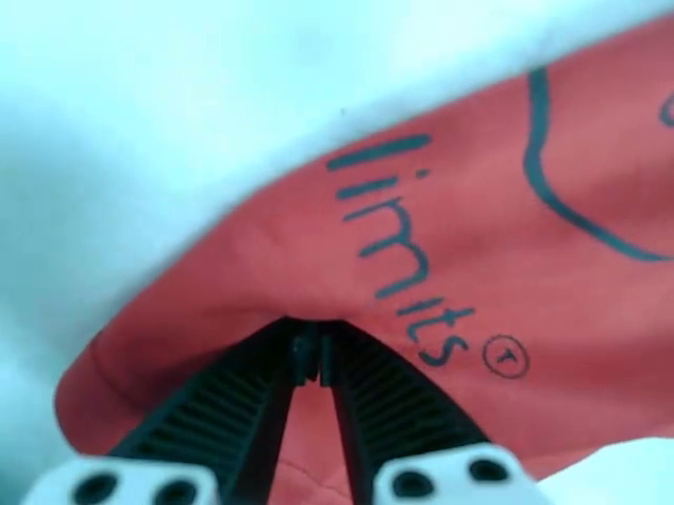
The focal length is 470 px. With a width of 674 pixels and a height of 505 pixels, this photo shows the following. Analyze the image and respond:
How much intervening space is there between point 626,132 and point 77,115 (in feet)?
0.398

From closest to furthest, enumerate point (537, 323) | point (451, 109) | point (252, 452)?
1. point (252, 452)
2. point (451, 109)
3. point (537, 323)

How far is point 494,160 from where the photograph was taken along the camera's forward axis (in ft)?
0.364

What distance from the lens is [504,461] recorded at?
0.253 ft

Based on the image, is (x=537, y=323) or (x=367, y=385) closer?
(x=367, y=385)

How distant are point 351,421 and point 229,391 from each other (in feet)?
0.085

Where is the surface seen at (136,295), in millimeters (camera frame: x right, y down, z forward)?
(-56, 12, 134)

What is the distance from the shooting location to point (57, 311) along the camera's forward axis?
137mm

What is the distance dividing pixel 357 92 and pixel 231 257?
0.050 meters

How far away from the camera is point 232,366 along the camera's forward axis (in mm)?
106

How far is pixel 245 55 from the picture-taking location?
10.1 centimetres

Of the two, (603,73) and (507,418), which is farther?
(507,418)

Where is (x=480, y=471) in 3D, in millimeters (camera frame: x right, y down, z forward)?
(24, 36, 78)

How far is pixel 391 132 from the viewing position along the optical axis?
0.113 metres

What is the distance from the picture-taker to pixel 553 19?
101mm

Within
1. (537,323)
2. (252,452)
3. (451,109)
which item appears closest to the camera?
(252,452)

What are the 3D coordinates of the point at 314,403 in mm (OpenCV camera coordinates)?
(-7, 45, 143)

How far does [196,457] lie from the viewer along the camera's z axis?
0.270 feet

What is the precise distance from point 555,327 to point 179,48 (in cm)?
12.1

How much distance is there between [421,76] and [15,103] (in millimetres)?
88

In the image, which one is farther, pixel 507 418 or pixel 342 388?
pixel 507 418

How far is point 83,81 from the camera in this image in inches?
3.99

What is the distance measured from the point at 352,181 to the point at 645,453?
158 mm
